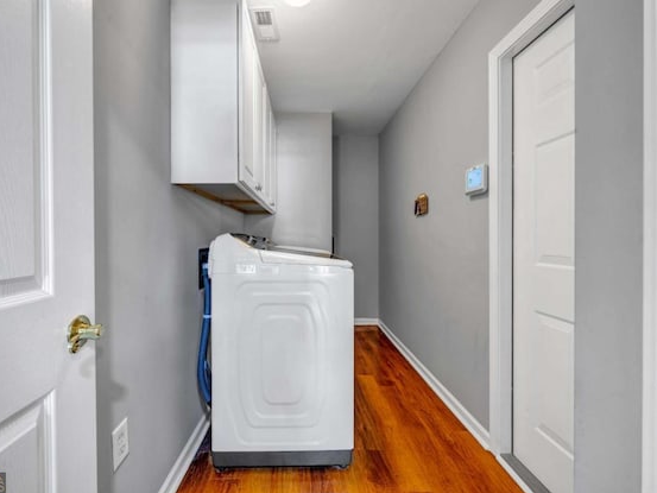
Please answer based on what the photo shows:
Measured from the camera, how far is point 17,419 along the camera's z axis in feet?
1.58

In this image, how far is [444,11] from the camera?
200 cm

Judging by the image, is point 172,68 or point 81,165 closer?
point 81,165

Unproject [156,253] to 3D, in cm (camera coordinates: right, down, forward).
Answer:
(-69, 3, 132)

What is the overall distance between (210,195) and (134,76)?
0.89 meters

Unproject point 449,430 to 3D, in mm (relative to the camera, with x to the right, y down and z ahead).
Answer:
(692, 1059, 1998)

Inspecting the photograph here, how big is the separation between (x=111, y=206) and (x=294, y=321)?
882mm

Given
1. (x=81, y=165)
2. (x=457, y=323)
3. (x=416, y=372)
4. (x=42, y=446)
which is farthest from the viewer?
(x=416, y=372)

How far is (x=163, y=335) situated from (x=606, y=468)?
141 centimetres

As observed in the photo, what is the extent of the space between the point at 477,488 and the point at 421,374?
1244mm

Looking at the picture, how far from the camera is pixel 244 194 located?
1905 mm

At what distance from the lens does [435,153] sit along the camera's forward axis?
258cm

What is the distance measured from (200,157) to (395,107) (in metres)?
2.57

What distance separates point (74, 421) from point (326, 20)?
2257 millimetres

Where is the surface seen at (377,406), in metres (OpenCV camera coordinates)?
(0.31, 1.05, 2.24)

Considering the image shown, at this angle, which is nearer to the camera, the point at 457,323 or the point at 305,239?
the point at 457,323

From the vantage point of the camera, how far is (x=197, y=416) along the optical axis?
1.80m

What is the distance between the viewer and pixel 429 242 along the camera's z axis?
271 centimetres

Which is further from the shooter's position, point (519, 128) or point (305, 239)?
point (305, 239)

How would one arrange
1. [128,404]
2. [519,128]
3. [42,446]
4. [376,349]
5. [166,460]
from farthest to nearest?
[376,349]
[519,128]
[166,460]
[128,404]
[42,446]

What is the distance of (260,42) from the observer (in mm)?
2247

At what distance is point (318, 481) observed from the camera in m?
1.54

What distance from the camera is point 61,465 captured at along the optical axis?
0.57 metres
